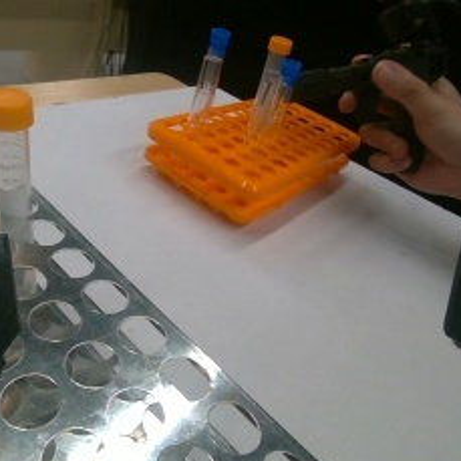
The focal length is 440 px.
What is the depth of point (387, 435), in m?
0.249
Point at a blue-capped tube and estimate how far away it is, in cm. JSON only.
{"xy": [218, 37], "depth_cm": 36.9}
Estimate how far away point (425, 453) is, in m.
0.246
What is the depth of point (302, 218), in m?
0.421
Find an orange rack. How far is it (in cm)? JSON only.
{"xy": [242, 174], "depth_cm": 35.4}
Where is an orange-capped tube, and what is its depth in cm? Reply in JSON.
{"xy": [5, 105], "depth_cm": 17.1}
